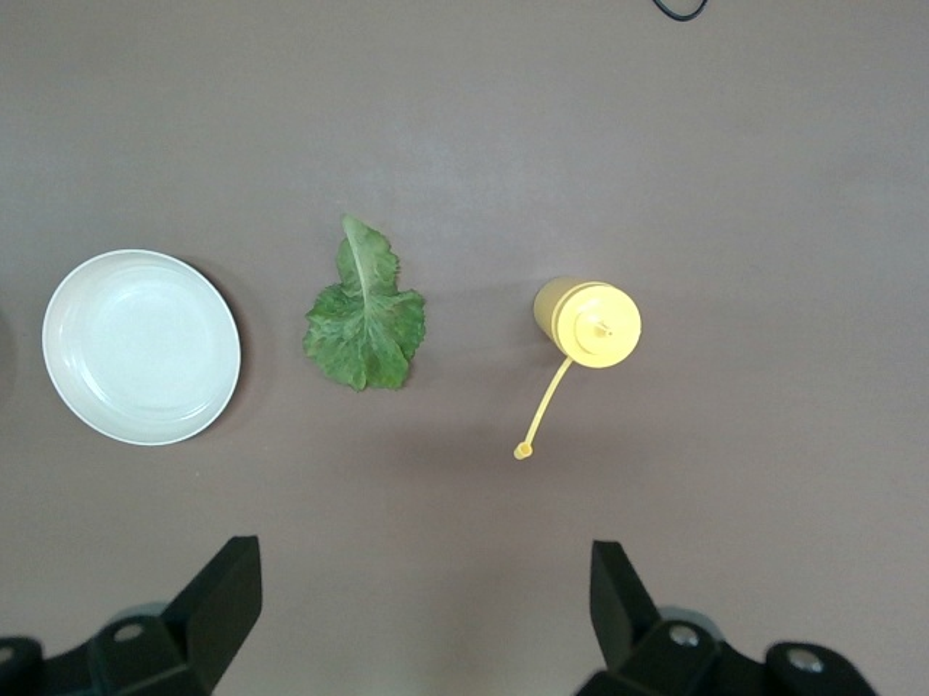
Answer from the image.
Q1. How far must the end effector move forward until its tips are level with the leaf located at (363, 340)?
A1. about 0.404 metres

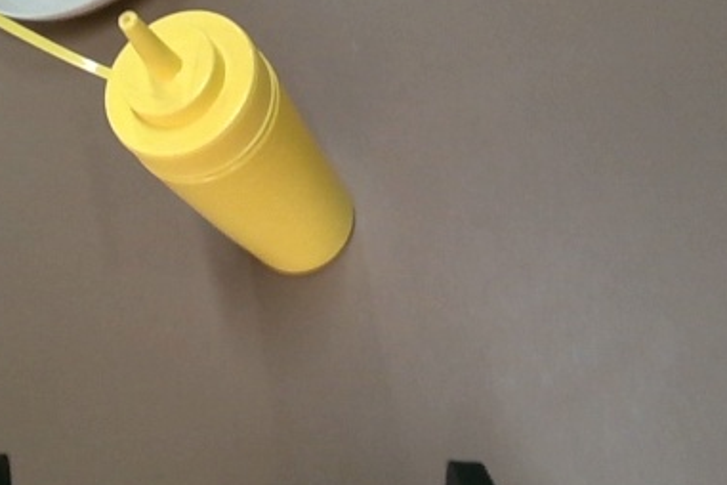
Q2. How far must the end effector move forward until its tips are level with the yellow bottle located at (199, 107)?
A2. about 0.106 metres

